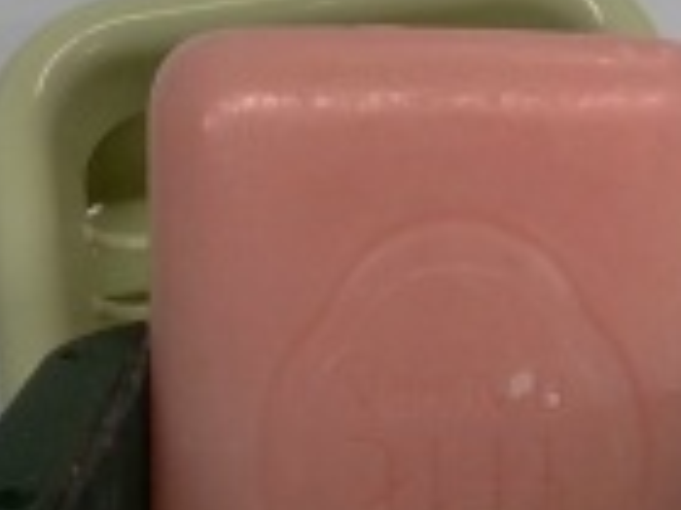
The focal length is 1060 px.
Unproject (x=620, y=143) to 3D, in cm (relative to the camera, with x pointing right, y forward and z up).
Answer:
(2.2, 8.3, 0.9)

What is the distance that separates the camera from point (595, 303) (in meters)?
0.081

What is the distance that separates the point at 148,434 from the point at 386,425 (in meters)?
0.021

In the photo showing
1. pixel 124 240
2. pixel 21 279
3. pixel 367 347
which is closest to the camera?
pixel 367 347

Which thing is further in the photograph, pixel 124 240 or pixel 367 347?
pixel 124 240

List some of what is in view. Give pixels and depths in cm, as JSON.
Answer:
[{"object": "pink soap bar", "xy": [449, 463], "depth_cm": 7.9}, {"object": "pale green soap dish", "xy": [51, 123], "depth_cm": 12.7}]

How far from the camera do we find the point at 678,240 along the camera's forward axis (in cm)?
8.4

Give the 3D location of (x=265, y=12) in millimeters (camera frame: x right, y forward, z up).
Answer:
(-9, 134, 30)

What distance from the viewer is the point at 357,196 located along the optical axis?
8.1 centimetres

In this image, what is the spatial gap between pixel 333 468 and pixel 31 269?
0.177ft

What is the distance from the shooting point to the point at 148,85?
0.445 ft

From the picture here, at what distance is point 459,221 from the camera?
0.266 ft

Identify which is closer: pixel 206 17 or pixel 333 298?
pixel 333 298

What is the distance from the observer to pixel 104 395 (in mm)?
82

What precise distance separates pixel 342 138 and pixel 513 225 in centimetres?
1.5

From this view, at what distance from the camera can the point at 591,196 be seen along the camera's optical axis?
0.082 meters

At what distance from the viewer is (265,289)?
0.265ft
